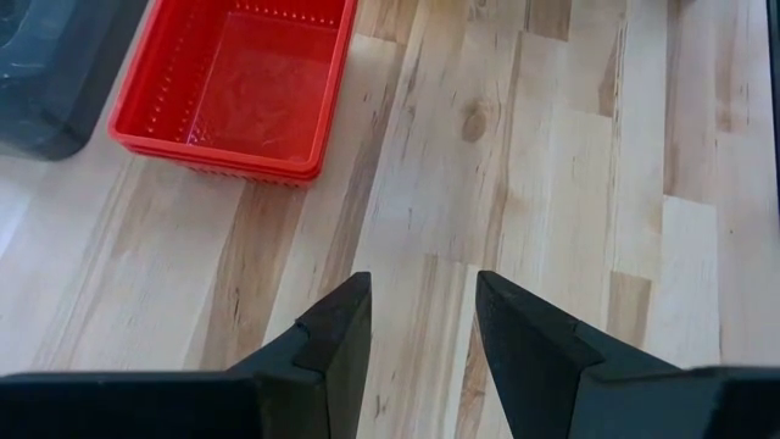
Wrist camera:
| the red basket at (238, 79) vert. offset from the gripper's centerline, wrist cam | up: 2 in |
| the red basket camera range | 11 in |
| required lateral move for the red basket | left |
